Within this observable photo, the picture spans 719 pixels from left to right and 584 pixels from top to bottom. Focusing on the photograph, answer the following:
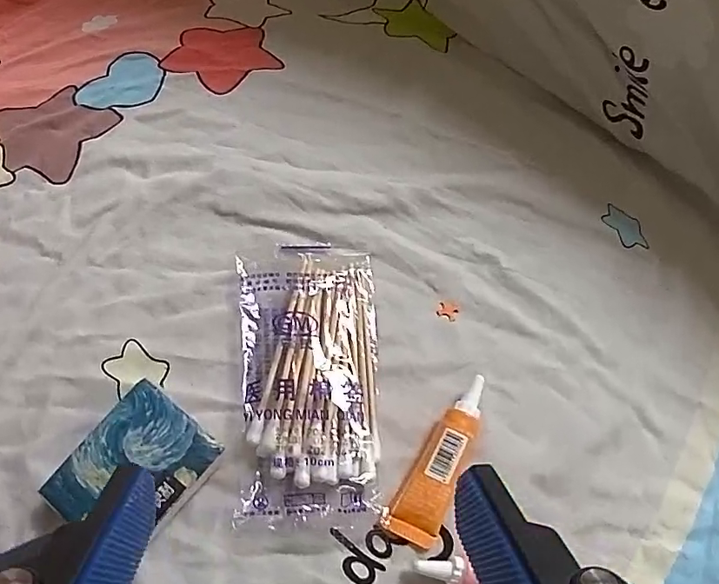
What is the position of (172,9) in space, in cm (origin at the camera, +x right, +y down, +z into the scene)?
(-13.9, -22.5, 35.8)

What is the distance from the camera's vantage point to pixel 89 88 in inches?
11.90

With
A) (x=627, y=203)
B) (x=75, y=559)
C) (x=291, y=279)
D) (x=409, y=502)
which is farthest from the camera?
(x=627, y=203)

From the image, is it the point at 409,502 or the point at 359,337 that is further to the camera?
the point at 359,337

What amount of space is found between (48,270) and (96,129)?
10.2 cm

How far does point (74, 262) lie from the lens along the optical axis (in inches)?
9.36

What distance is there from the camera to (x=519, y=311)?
0.846ft

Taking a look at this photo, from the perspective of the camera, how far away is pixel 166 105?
299 millimetres

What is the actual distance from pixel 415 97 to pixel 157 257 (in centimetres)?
19.0

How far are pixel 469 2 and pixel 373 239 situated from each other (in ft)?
0.650

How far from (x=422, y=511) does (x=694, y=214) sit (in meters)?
0.279

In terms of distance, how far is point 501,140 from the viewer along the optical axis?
318mm

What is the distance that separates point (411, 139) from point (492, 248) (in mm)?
84

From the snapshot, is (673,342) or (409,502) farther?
(673,342)

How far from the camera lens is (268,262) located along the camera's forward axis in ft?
0.823

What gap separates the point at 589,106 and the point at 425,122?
0.119m

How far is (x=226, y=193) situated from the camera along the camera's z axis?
26.8 cm

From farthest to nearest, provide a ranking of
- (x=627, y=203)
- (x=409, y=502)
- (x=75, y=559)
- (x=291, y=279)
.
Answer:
1. (x=627, y=203)
2. (x=291, y=279)
3. (x=409, y=502)
4. (x=75, y=559)

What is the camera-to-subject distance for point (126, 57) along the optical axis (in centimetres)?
32.1

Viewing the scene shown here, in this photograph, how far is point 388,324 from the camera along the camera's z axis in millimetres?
244

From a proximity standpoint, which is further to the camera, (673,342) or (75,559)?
(673,342)

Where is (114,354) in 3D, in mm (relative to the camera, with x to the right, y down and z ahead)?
(-108, 26, 216)

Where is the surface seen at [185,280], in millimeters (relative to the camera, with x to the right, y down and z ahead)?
(-81, -6, 241)
